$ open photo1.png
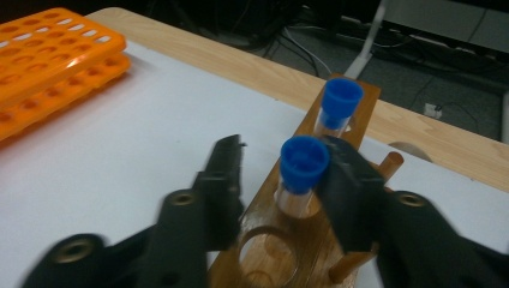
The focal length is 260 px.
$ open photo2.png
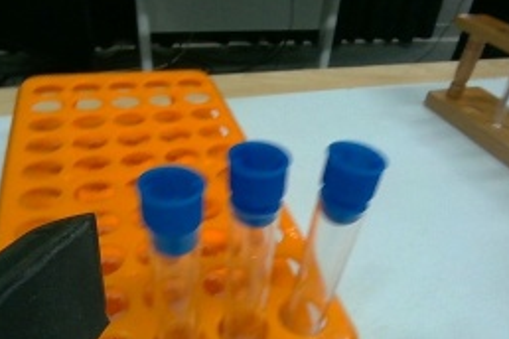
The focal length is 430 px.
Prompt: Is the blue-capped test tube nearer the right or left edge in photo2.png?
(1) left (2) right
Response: 2

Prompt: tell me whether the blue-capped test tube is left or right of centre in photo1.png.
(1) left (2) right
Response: 2

